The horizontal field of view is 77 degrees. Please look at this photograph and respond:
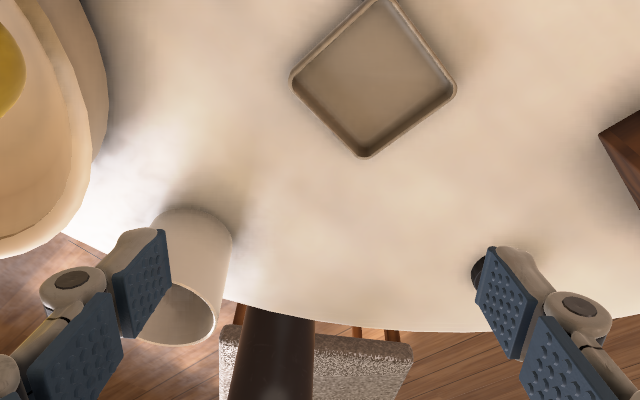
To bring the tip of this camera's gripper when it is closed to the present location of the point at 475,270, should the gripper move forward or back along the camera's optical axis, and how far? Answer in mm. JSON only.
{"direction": "forward", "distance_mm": 266}

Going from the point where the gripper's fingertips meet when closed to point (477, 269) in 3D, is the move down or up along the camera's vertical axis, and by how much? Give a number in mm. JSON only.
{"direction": "down", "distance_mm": 47}

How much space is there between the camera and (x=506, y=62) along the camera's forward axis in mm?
288

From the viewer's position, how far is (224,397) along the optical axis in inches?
43.27

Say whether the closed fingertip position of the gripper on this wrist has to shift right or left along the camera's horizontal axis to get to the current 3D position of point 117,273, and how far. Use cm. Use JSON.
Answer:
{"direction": "left", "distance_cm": 5.7}

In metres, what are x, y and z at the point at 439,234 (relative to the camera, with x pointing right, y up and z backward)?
(0.114, -0.033, -0.387)

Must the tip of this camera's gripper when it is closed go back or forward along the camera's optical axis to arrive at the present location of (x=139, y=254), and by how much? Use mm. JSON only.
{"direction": "back", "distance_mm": 19}

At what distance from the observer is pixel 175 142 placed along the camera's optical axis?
13.11 inches

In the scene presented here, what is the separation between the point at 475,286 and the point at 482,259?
31mm

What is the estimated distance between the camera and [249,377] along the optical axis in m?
0.53

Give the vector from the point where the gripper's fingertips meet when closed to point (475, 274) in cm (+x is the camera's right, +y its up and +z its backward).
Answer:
(15.4, -5.3, -26.7)

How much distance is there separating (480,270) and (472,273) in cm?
1.5

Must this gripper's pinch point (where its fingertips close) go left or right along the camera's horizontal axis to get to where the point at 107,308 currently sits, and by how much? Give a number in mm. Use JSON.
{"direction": "left", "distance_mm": 55}

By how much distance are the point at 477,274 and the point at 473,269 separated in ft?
0.04

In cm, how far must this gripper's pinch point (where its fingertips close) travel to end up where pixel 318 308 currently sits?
33.6

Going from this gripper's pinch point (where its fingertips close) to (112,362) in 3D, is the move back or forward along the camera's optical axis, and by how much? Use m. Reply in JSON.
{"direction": "back", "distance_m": 0.033}

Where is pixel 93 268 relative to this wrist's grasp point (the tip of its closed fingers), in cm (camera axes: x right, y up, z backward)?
(-6.3, 0.3, 2.8)

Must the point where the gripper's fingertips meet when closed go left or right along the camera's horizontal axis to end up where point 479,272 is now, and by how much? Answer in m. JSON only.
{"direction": "right", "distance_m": 0.156}

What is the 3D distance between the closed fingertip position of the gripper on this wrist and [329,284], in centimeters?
30.3

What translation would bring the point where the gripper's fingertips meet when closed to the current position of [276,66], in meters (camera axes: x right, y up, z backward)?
(-0.033, 0.119, -0.155)
